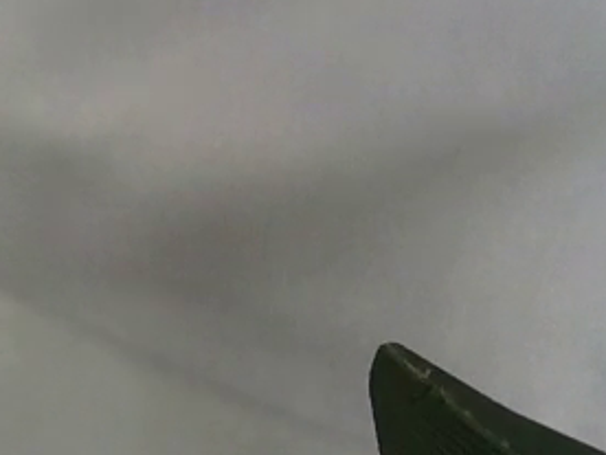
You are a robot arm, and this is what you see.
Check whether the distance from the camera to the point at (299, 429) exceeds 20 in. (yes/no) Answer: No.
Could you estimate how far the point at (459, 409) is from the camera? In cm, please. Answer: The z-distance from the camera to the point at (459, 409) is 11.7 cm.
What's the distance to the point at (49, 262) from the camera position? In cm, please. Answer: Seen from the camera, the point at (49, 262) lies at a depth of 18.9 cm.
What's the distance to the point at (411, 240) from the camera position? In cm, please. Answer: Seen from the camera, the point at (411, 240) lies at a depth of 18.4 cm.
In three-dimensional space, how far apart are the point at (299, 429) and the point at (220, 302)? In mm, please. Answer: The actual distance between the point at (299, 429) and the point at (220, 302) is close to 37 mm.
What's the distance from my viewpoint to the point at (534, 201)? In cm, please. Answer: The point at (534, 201) appears at a camera distance of 18.0 cm.
